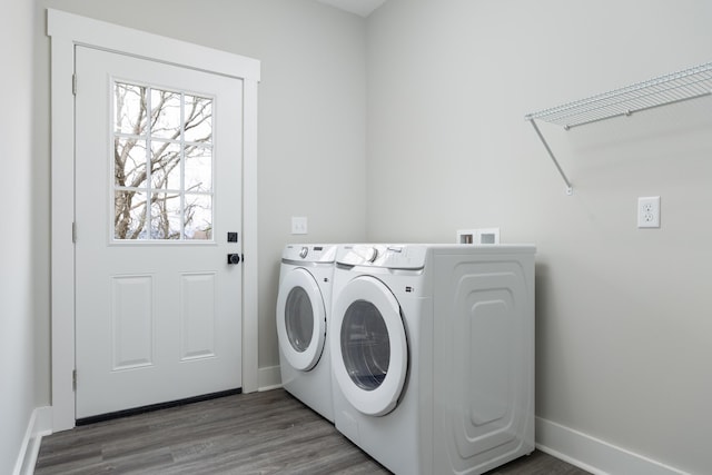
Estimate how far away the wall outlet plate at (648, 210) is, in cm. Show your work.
Opposite edges: (648, 196), (648, 228)
Real span: about 11.7 cm
Apparent span = 228 - 196 = 32 px
Focal length: about 430 px
Distance from the camera = focal length * real span / apparent span = 430 * 11.7 / 32 = 157.2 cm
